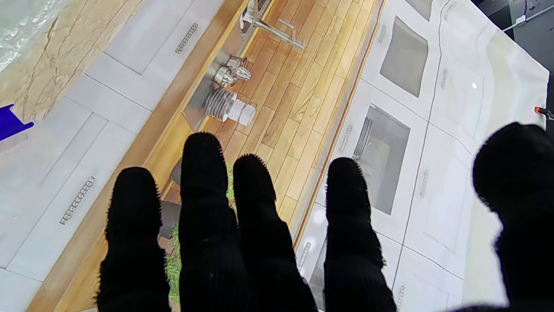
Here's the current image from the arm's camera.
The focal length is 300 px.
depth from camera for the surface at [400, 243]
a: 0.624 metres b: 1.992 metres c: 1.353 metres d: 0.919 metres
a
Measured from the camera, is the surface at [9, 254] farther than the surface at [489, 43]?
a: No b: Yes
a
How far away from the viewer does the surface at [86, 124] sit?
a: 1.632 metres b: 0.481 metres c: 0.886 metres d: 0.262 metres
b
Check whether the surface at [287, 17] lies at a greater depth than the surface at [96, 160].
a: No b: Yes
b
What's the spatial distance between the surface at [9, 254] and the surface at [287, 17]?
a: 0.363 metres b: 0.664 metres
b
